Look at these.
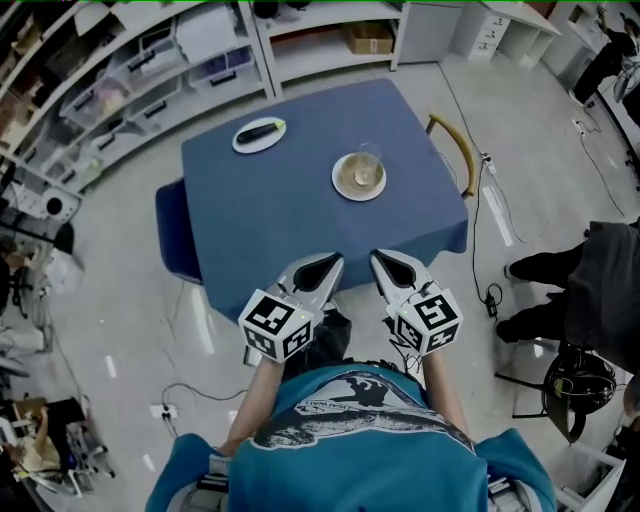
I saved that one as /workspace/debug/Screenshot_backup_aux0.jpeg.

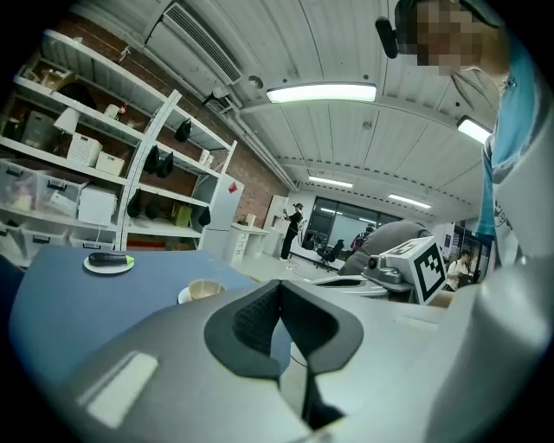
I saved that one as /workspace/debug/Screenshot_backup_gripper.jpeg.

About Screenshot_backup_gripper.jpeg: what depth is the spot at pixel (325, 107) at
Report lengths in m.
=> About 1.50 meters
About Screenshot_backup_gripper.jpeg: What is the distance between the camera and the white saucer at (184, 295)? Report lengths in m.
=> About 0.30 meters
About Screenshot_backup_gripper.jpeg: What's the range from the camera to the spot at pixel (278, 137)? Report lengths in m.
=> About 2.60 meters
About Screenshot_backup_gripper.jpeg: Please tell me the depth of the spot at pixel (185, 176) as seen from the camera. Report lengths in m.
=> About 1.71 meters
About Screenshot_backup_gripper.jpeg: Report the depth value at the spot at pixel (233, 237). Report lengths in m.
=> About 2.43 meters
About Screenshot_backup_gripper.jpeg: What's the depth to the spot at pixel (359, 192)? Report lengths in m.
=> About 4.12 meters
